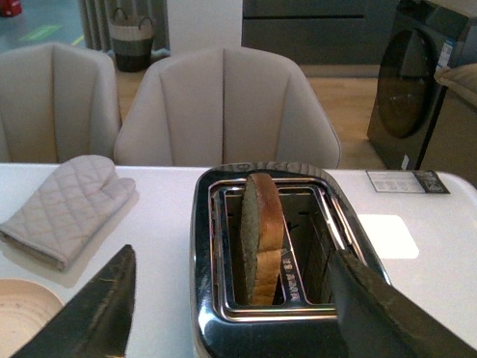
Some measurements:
Prompt: In the direction the gripper is pointing, how far off is the bread seen at (x=261, y=238) (cm)? Digits only.
Response: 15.7

Prompt: Would you say the bread seen at (x=261, y=238) is left or right of the gripper?
Response: right

